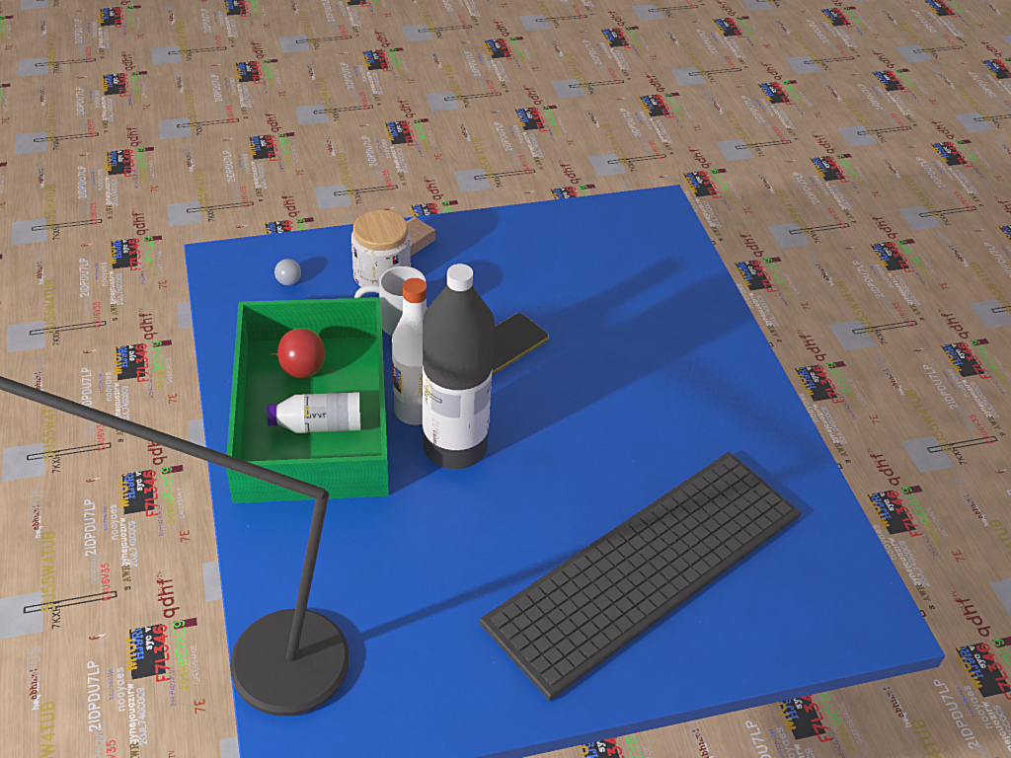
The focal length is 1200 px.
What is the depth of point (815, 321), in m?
2.932
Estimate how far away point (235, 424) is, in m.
1.552
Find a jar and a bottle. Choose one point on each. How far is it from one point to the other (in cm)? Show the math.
Jar: at (379, 246), depth ≈ 176.2 cm
Bottle: at (317, 413), depth ≈ 159.5 cm
Offset in the image plane ≈ 24.9 cm
Depth offset = 176.2 - 159.5 = 16.7 cm
Total distance = sqrt(offset in the image plane^2 + depth offset^2) = sqrt(24.9^2 + 16.7^2) = 30.0 cm
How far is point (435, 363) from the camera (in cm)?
146.8
